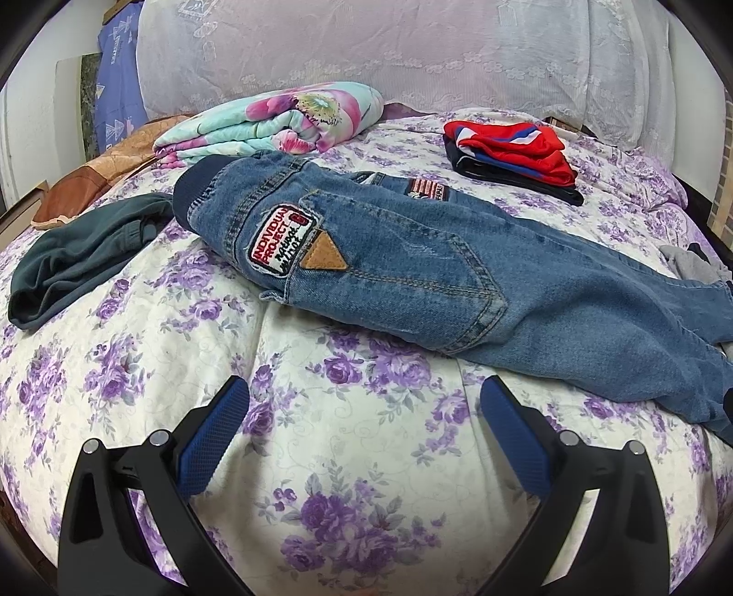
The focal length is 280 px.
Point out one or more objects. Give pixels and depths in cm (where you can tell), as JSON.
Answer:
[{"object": "blue denim pants", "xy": [412, 271], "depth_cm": 14.6}, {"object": "purple-flowered white bedspread", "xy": [320, 439], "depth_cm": 11.2}, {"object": "dark teal garment", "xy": [82, 256]}]

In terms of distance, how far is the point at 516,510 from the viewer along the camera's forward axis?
0.08 metres

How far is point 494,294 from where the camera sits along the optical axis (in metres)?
0.13

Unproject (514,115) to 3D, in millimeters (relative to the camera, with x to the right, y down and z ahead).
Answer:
(382, -468, 524)

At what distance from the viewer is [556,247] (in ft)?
0.55

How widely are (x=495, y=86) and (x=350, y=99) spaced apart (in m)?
0.42

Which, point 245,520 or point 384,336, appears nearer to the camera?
point 245,520

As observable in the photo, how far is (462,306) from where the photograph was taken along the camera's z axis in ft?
0.42

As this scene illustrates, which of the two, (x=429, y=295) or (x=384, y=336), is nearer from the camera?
(x=429, y=295)

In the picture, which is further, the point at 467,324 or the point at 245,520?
the point at 467,324

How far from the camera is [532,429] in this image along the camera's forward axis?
0.07 m

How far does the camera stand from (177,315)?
14.3cm

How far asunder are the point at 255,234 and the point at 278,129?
0.36 metres

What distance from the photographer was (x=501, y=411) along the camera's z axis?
93mm

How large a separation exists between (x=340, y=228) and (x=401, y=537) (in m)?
0.15

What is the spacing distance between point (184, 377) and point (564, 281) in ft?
0.69

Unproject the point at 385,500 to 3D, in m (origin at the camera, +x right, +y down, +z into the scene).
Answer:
(0.009, 0.079, 0.092)

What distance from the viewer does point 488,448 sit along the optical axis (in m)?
0.11
